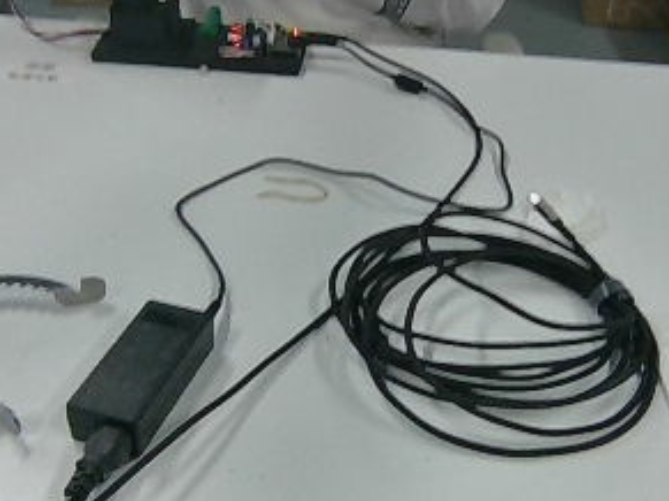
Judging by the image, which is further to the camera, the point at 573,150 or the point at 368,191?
the point at 573,150

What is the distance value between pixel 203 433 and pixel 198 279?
0.489 feet

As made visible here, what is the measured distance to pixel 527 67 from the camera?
1042mm

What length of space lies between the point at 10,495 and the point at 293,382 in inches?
7.01

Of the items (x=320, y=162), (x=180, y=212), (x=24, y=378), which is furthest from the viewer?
(x=320, y=162)

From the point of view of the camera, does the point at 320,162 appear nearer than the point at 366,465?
No

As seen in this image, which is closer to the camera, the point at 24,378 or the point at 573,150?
the point at 24,378

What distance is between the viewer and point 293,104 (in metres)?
0.965

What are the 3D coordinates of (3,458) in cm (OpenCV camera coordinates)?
(-18.7, 11.8, 61.5)

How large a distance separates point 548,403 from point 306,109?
1.350 ft

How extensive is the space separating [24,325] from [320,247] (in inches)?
8.41

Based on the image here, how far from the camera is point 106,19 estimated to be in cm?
109.2

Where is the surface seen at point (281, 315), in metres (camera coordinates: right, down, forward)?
(-0.035, 0.044, 0.722)

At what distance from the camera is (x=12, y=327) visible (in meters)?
0.709

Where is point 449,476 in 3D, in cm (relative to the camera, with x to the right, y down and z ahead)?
(6.7, 13.1, 61.0)

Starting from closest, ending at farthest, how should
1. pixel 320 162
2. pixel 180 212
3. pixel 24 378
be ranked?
pixel 24 378 → pixel 180 212 → pixel 320 162

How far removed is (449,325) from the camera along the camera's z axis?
0.715 m

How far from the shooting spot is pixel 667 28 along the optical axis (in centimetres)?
280.9

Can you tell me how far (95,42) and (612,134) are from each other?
0.503 m

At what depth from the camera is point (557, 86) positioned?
1010mm

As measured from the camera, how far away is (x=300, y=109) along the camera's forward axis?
0.957m

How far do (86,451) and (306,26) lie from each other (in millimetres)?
759

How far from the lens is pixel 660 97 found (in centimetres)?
99.7
